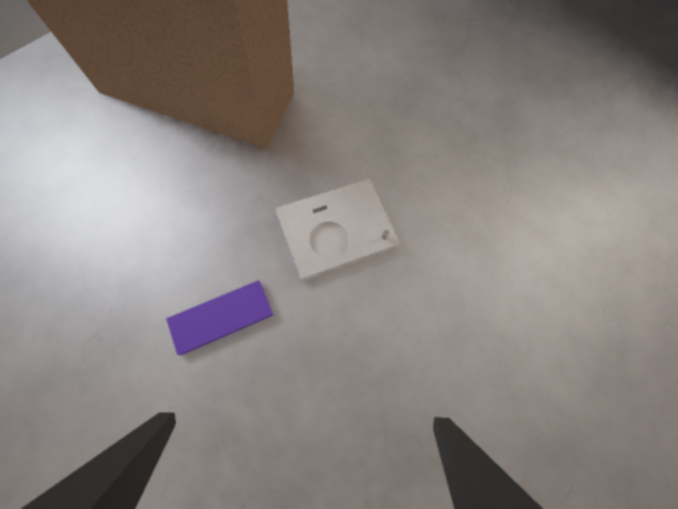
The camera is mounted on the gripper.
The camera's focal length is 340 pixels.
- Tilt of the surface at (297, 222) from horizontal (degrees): 0
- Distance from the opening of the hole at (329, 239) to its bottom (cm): 0.5
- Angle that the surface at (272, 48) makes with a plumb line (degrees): 0
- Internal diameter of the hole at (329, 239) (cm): 3.3
